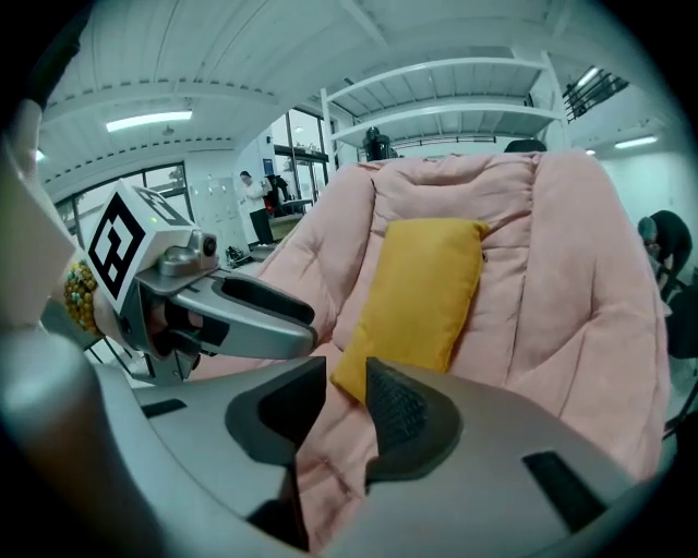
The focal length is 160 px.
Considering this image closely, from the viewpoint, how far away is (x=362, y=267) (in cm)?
40.6

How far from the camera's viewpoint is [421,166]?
0.308 meters

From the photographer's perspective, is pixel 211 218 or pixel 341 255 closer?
pixel 341 255

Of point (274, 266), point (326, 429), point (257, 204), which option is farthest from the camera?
point (257, 204)

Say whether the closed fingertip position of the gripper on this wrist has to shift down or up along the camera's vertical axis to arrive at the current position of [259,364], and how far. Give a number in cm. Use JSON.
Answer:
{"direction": "down", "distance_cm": 10.2}

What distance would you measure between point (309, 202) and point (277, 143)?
2.210 meters

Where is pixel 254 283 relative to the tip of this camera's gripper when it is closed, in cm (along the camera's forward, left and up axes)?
(5.0, 8.9, 4.6)

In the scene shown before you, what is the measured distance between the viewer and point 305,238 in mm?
376

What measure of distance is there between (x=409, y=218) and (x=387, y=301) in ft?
0.667

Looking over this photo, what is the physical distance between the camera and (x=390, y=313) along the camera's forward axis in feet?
0.743

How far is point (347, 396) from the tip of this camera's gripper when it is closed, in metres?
0.243

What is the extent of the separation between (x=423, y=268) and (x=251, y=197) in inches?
168.24

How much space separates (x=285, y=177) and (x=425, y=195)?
17.407 ft

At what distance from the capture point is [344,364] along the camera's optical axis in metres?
0.257

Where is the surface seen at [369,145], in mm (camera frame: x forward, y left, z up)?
(437, -66, 412)

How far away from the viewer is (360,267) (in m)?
0.409

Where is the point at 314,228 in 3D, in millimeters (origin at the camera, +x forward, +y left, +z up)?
(382, 80, 116)

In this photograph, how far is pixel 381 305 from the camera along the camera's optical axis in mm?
241

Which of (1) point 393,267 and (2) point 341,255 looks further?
(2) point 341,255

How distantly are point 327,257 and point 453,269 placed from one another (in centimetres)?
26.4

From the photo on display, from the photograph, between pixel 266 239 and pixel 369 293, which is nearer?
pixel 369 293

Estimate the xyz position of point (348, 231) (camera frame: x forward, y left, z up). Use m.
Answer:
(0.391, -0.001, 0.109)

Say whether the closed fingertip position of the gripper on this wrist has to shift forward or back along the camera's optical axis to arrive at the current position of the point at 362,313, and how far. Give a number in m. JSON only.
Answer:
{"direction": "forward", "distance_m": 0.161}

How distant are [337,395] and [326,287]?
0.231m

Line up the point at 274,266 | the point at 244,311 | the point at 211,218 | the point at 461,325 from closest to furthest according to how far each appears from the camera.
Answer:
the point at 244,311, the point at 461,325, the point at 274,266, the point at 211,218

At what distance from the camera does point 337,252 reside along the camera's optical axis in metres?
0.386

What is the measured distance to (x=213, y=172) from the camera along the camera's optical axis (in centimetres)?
268.5
